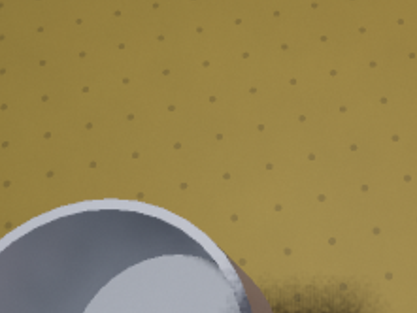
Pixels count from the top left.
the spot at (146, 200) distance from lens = 10 inches
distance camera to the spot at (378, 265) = 9 inches
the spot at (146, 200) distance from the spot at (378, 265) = 4 inches
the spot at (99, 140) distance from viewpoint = 11 inches
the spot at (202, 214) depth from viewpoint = 10 inches
